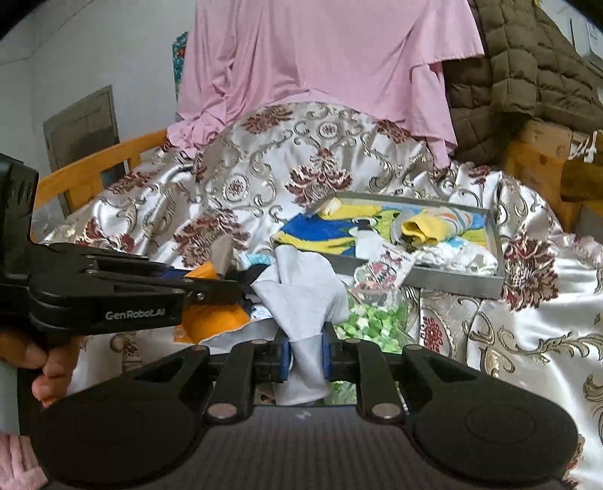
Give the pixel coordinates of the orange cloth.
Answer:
(211,320)

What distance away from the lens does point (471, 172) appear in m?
0.55

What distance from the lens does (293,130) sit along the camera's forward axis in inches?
26.93

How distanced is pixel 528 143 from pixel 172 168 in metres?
0.86

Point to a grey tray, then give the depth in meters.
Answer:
(452, 287), 0.322 meters

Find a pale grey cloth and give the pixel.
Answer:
[302, 287]

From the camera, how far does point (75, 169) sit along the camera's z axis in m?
0.49

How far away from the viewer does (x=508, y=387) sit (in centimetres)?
5.4

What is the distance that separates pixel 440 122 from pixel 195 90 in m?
0.99

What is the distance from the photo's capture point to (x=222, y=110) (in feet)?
3.10

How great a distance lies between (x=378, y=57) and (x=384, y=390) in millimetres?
1141

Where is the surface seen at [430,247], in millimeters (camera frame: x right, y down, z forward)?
(179, -21, 369)

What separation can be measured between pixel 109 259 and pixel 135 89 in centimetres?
151.1

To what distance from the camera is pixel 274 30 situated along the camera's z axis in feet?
2.73

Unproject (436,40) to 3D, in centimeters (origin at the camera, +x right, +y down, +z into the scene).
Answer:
(38.3, -64.7, 55.2)

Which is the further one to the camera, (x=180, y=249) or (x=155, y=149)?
(x=155, y=149)

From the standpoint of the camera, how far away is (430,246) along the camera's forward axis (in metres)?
0.37

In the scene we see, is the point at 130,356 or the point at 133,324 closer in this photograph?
the point at 133,324

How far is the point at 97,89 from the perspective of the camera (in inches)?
42.33

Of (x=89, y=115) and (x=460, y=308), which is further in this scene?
(x=89, y=115)
